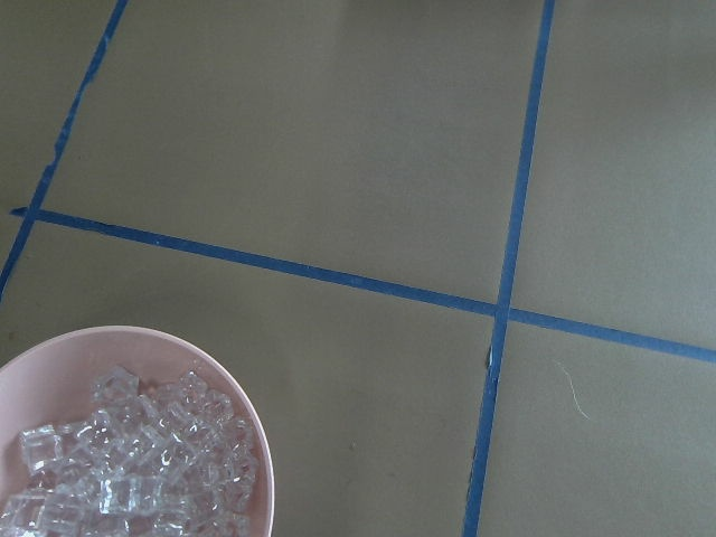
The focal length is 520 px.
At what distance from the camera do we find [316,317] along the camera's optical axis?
415 mm

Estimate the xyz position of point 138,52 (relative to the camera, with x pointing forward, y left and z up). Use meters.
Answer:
(0.482, 0.206, 0.201)

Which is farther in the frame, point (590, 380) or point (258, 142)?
point (258, 142)

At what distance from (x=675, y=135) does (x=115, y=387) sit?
502mm

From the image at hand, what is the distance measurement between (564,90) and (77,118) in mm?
440

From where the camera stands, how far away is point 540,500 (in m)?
0.378

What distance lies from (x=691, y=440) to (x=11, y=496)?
48.2cm

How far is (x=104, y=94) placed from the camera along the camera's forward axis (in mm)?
470

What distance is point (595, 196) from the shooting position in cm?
44.2

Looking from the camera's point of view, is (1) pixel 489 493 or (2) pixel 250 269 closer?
(1) pixel 489 493

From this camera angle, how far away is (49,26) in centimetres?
49.0

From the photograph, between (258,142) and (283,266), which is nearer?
(283,266)

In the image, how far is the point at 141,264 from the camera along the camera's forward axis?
16.80 inches

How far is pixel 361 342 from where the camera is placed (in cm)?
40.9

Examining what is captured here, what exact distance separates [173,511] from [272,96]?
1.126 feet

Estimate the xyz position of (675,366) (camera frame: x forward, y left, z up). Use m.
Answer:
(0.403, -0.247, -0.078)

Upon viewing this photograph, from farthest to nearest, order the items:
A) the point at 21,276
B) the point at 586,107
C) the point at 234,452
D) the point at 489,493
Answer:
the point at 586,107 > the point at 21,276 > the point at 489,493 > the point at 234,452

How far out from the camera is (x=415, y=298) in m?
0.419

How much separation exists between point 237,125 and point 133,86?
0.106 metres

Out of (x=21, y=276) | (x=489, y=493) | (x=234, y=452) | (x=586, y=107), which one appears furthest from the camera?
(x=586, y=107)

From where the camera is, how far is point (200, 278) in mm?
424

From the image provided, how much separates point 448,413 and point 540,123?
0.266 metres

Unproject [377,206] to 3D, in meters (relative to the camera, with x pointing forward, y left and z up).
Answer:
(0.440, -0.015, 0.051)
